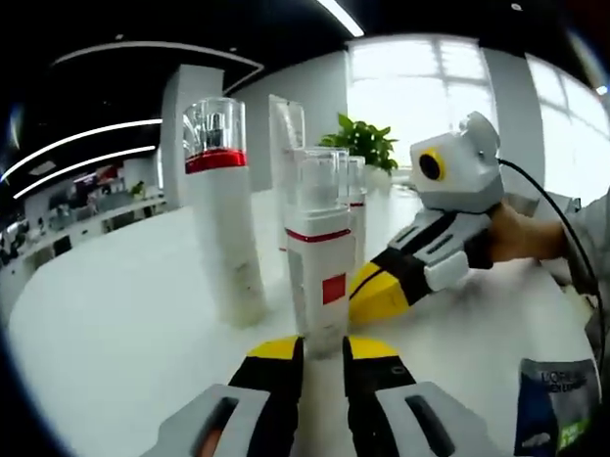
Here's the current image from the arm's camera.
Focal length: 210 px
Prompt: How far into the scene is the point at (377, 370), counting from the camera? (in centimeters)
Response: 6.6 centimeters, roughly.

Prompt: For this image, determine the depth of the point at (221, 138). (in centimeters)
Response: Its depth is about 11.9 centimeters.

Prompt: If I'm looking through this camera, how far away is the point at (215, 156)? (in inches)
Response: Roughly 4.6 inches.

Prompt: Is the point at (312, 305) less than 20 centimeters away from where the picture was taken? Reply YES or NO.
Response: YES

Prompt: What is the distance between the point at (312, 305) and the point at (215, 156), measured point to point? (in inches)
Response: Around 4.2 inches, point to point.

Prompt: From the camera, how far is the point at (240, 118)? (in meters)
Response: Approximately 0.126 meters.

